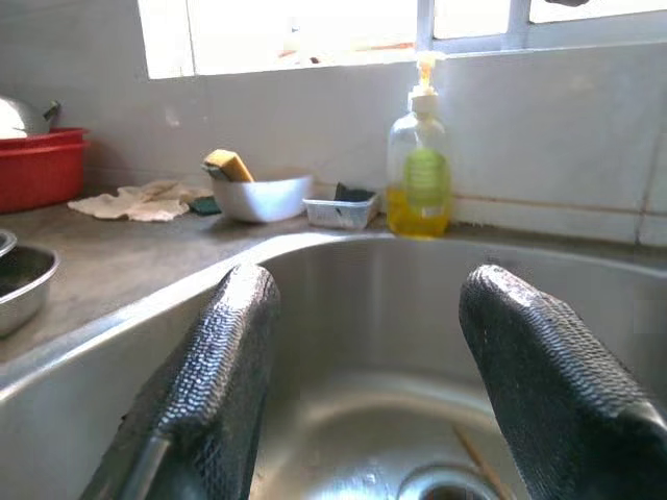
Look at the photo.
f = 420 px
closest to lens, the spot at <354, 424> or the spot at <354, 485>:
the spot at <354, 485>
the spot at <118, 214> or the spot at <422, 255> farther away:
the spot at <118, 214>
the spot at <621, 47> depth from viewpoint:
0.377 metres
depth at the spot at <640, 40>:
0.406 metres
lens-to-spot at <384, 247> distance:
0.454 metres
